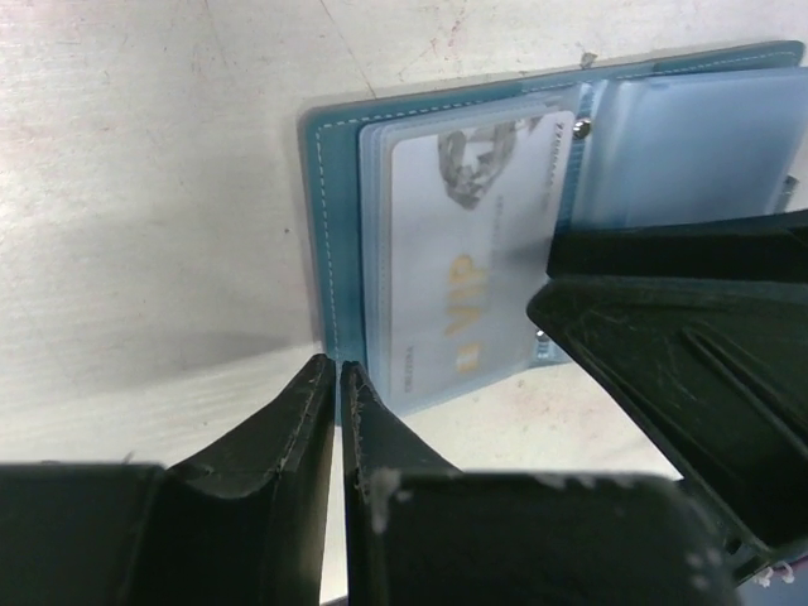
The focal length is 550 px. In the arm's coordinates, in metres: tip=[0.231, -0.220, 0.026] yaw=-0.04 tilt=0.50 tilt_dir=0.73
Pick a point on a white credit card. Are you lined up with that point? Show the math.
White credit card: at (479, 173)
Where the gripper would land: (317, 337)
Offset right in the picture ≈ 0.041 m
Offset up in the picture ≈ 0.049 m
Picture right, in the arm's axes = (cos(yaw), sin(yaw)) = (cos(-0.04), sin(-0.04)) = (0.999, -0.040)
Picture up, in the arm's axes = (-sin(yaw), cos(yaw)) = (0.040, 0.999)
Move = offset right · picture right + offset up · picture up = 0.041 · (0.999, -0.040) + 0.049 · (0.040, 0.999) = (0.043, 0.047) m
Target = tip + move = (0.231, -0.220) + (0.043, 0.047) = (0.274, -0.173) m
Length of the move = √(0.043² + 0.047²) = 0.064 m
Lined up (within 0.02 m)? 0.064 ≥ 0.02, so no
